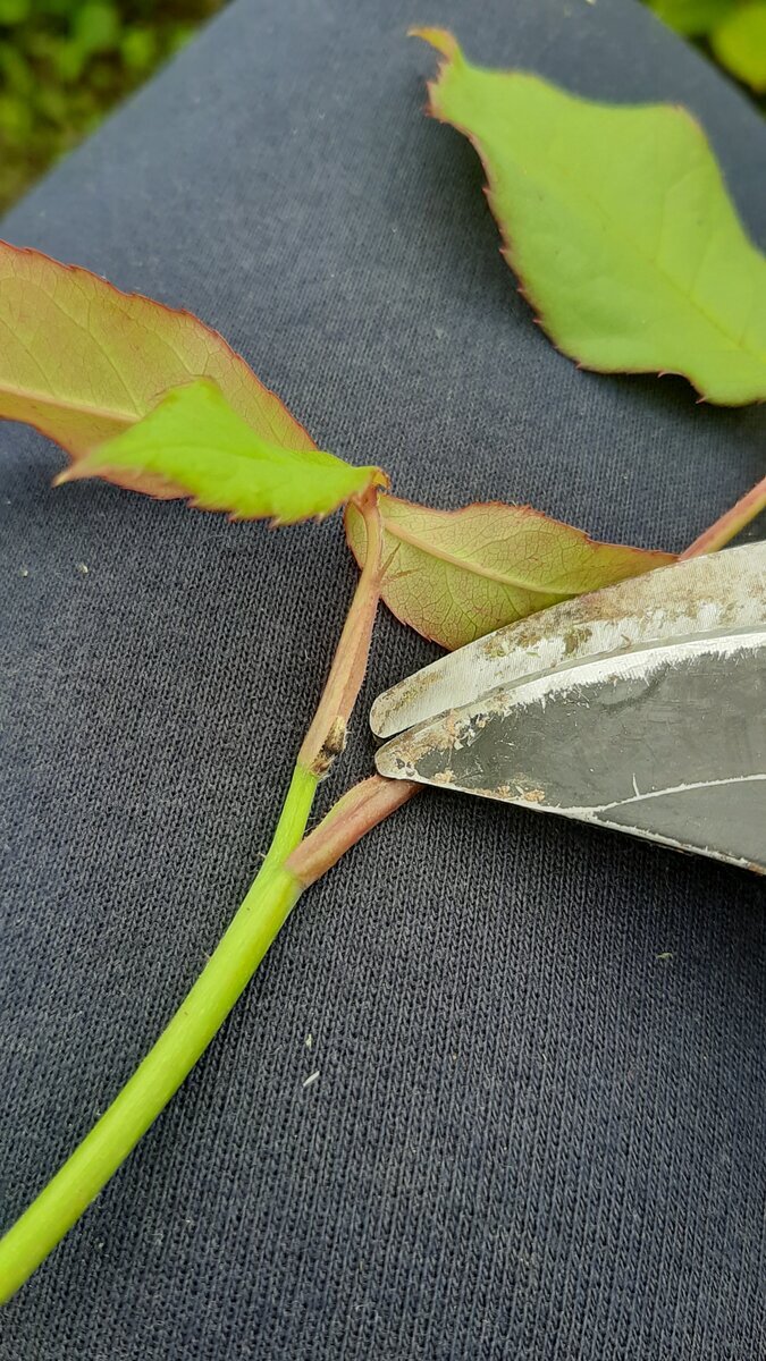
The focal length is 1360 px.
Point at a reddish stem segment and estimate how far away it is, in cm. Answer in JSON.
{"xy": [347, 653], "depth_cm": 11.6}
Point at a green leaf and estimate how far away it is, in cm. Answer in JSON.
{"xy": [486, 564], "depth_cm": 12.2}
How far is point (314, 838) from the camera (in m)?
0.117
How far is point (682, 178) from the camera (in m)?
0.135
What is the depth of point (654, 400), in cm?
14.6
